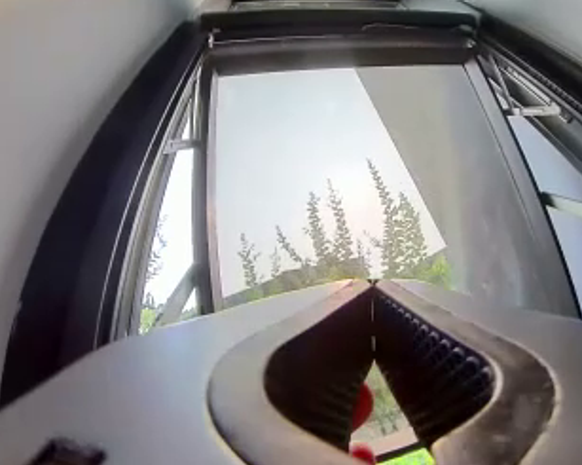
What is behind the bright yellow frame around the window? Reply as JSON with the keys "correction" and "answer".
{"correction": "The window frame is dark, not bright yellow.", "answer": "Leafy plants and a pale sky can be seen through it."}

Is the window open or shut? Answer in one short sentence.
The window is open, tilted outward on its side arms.

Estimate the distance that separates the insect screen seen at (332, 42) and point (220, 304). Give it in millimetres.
~558 millimeters.

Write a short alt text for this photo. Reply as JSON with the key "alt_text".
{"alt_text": "Wrist-camera view of a gripper in front of a dark-framed window, with leafy plants and a pale sky outside"}

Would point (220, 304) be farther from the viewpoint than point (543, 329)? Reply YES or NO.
YES.

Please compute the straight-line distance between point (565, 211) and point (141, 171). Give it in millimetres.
~701 millimeters.

